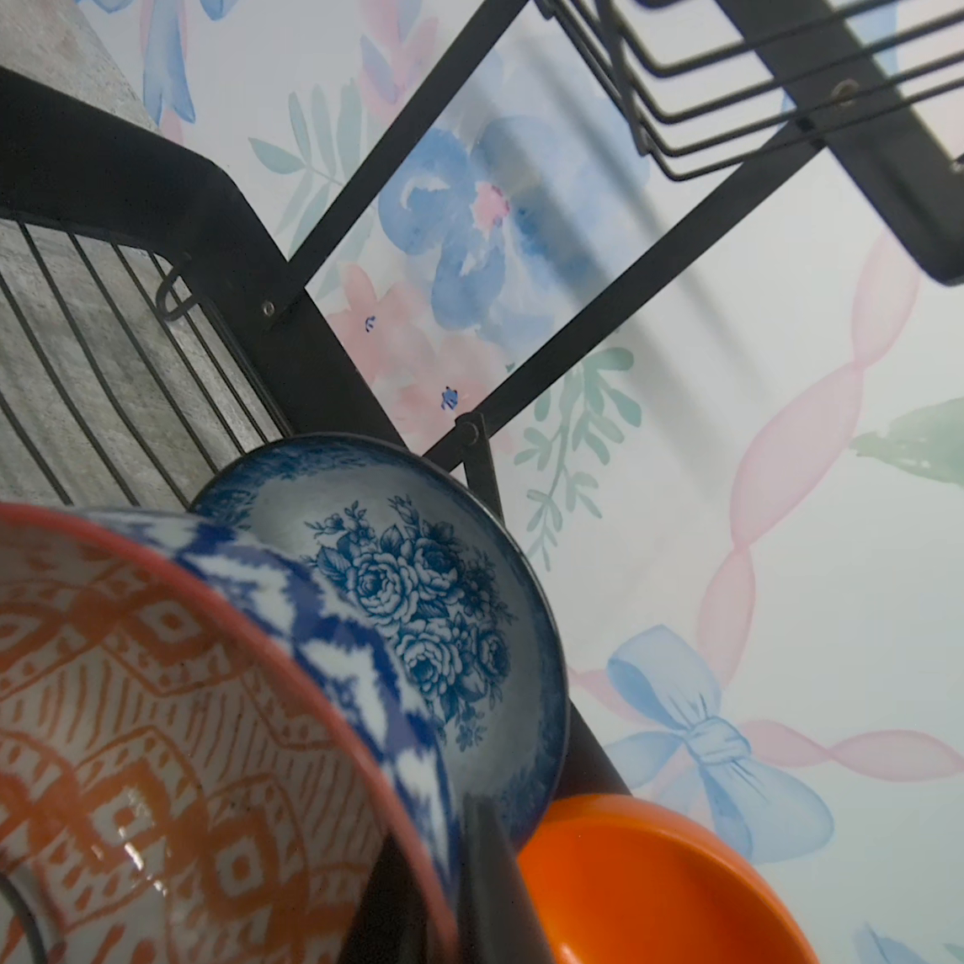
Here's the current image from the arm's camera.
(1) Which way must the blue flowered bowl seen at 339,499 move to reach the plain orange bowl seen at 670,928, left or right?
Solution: Right.
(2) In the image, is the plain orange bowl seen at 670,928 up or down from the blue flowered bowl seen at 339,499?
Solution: Down.
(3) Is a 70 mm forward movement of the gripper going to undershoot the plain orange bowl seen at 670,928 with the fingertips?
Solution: No.
